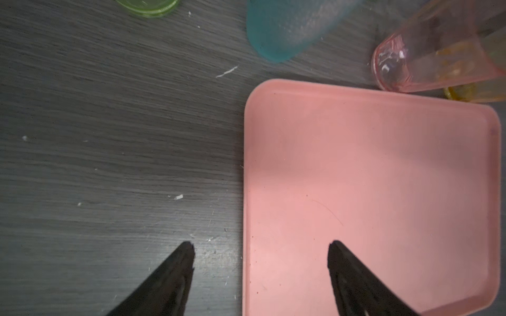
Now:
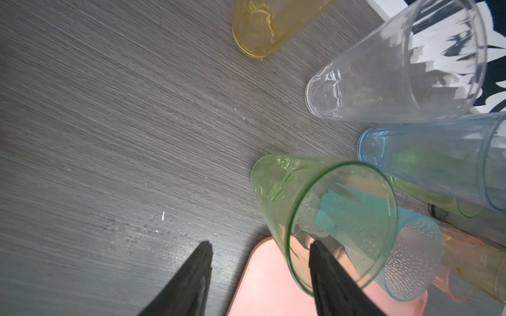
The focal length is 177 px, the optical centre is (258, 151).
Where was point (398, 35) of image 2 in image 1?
out of view
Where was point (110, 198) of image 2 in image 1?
out of view
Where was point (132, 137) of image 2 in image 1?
out of view
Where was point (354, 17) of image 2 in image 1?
out of view
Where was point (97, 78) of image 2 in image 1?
out of view
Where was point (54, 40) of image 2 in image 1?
out of view
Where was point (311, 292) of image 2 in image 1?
moved
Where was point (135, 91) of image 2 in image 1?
out of view
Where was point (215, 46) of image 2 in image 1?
out of view
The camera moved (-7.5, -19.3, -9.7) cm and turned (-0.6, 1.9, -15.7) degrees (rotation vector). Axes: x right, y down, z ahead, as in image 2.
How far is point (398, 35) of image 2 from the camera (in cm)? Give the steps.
Match in image 1: out of view, so can't triangulate
Depth ~ 11.8 cm
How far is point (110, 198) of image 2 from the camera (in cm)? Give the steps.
Match in image 1: out of view, so can't triangulate
Depth ~ 19.1 cm
